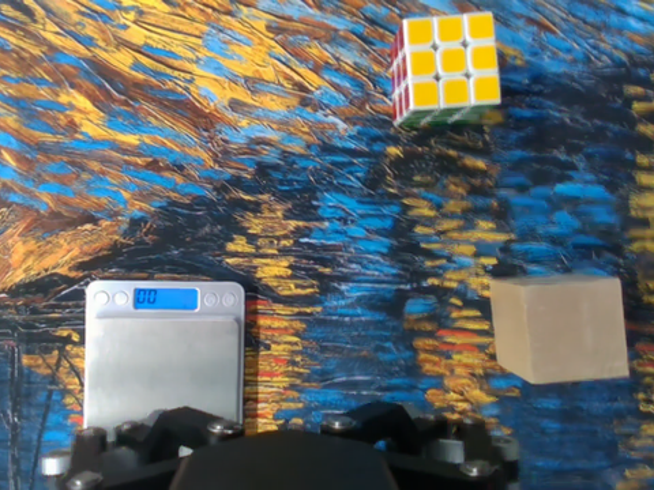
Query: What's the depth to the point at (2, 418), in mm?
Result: It's 410 millimeters away.
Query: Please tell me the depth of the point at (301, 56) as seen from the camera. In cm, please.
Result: 42.4 centimeters, roughly.
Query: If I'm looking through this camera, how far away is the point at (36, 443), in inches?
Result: The camera is 16.2 inches from the point at (36, 443).
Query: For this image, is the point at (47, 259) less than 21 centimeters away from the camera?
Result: nope
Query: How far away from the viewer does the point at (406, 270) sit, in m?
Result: 0.430 meters or so.
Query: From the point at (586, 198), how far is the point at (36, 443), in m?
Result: I get 0.414 meters.
